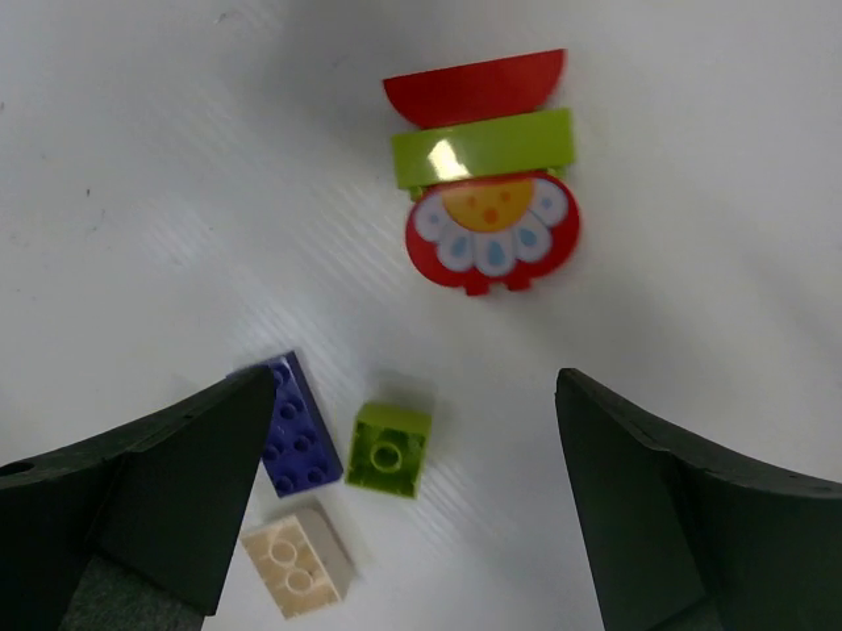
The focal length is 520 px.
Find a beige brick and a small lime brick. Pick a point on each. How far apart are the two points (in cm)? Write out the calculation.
Beige brick: pixel (297, 561), depth ~ 23.2 cm
Small lime brick: pixel (388, 450), depth ~ 22.2 cm
Gap across the image ~ 6.8 cm
Depth gap = 23.2 - 22.2 = 1.0 cm
Distance = sqrt(gap across the image**2 + depth gap**2) = sqrt(6.8**2 + 1.0**2) = 6.9 cm
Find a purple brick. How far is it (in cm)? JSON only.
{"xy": [292, 423], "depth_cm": 23.0}
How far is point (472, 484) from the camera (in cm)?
23.8
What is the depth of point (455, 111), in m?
0.179
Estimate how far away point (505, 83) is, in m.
0.176
